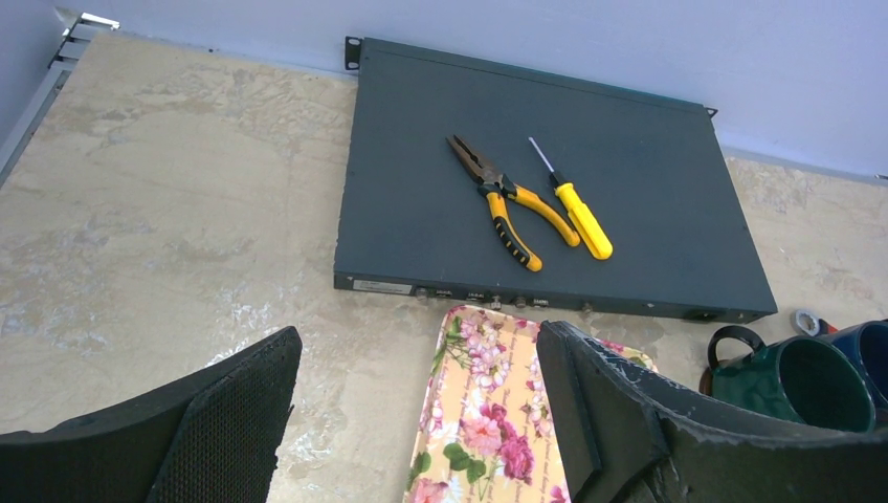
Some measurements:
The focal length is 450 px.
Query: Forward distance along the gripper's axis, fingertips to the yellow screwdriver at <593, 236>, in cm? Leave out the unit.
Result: 21.6
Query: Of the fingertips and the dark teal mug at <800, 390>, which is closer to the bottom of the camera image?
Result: the dark teal mug at <800, 390>
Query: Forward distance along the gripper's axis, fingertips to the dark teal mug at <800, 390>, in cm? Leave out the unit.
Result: 10.7
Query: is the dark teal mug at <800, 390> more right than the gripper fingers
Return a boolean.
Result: true
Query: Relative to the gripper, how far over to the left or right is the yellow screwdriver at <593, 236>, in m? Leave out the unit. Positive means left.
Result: -0.141
